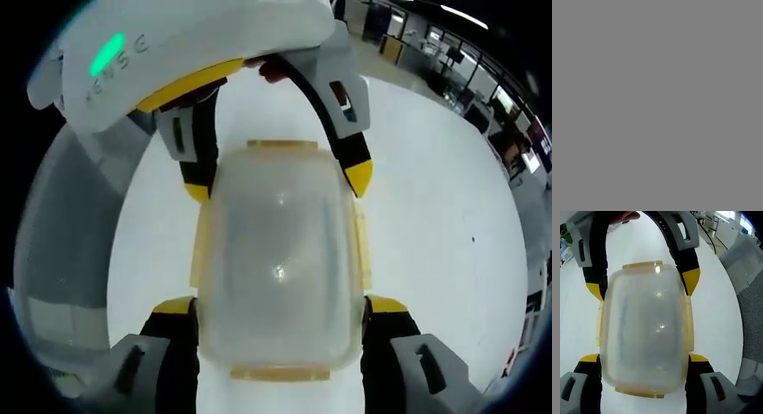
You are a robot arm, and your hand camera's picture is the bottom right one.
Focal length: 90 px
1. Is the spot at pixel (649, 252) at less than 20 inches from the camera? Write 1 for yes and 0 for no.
1
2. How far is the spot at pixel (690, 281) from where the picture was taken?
3.6 inches.
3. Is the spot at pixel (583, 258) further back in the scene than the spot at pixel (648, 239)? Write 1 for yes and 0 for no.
0
